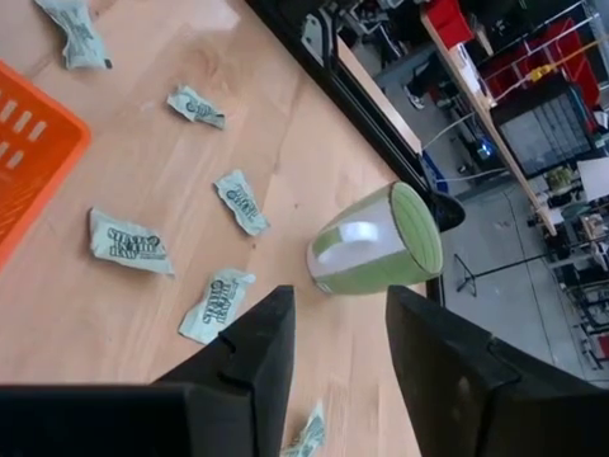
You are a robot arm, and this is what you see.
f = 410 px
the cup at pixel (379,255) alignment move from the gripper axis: right 5.3 cm, down 7.6 cm
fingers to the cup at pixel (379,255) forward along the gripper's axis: 20.3 cm
